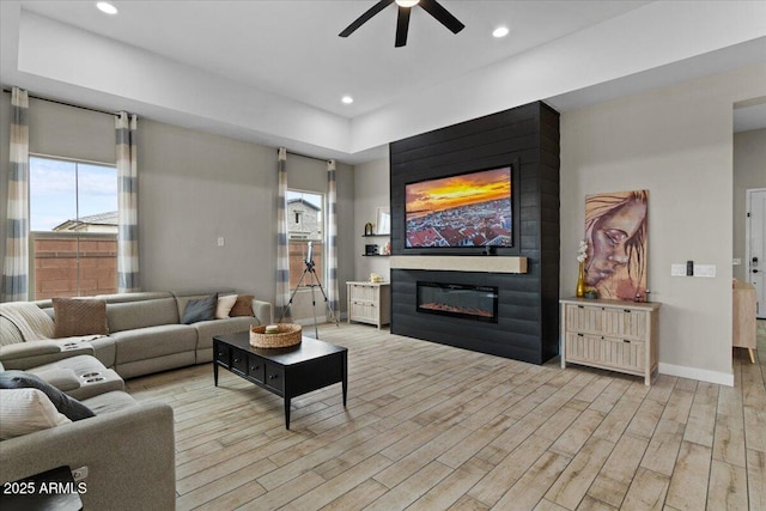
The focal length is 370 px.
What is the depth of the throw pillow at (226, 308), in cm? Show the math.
Edge pixels: (226, 294), (226, 318)
Real size ~ 31.0 cm
Size in the image = 318 - 294 = 24 px
Distance from the camera = focal length * real size / size in the image = 370 * 31.0 / 24 = 477.9 cm
